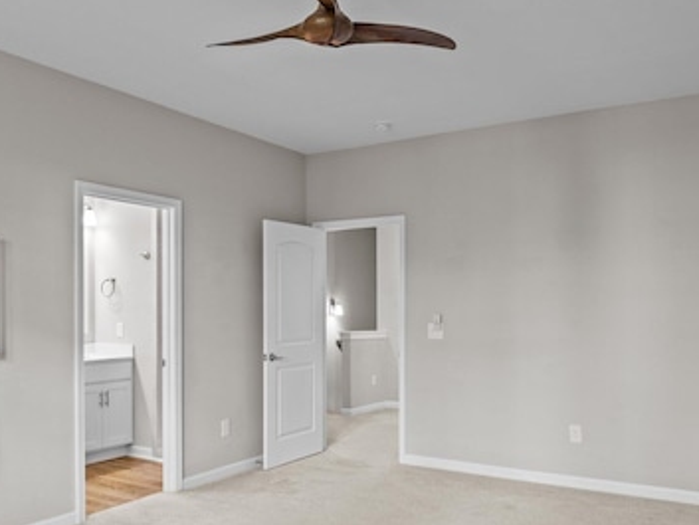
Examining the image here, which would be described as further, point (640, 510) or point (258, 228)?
point (258, 228)

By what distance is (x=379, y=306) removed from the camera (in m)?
9.18

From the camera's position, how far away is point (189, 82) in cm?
428

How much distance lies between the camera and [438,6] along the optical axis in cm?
331

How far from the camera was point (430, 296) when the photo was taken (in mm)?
5592

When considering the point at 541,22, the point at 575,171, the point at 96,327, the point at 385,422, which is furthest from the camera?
the point at 385,422

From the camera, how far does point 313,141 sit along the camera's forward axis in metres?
5.79

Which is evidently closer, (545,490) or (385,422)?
(545,490)

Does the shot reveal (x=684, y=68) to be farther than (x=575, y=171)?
No

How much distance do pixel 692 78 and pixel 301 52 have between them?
237 centimetres

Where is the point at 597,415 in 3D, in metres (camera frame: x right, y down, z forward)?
(1.71, 1.06, 4.85)

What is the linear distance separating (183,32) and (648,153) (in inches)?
123

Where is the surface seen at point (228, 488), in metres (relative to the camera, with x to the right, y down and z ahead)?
(-0.85, 1.60, 4.81)

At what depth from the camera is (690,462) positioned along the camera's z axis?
14.9 ft

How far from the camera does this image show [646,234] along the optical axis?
4758mm

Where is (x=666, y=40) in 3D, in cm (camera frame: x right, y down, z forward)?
(163, -114, 375)

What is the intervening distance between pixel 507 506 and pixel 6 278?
331 centimetres

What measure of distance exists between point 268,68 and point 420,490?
2.97 metres

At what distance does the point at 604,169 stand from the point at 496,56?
1.46 m

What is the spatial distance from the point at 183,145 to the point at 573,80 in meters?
2.60

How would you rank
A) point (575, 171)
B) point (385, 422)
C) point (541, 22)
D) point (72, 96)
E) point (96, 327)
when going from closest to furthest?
1. point (541, 22)
2. point (72, 96)
3. point (575, 171)
4. point (96, 327)
5. point (385, 422)

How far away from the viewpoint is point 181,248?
4.84 meters

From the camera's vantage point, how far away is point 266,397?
17.7ft
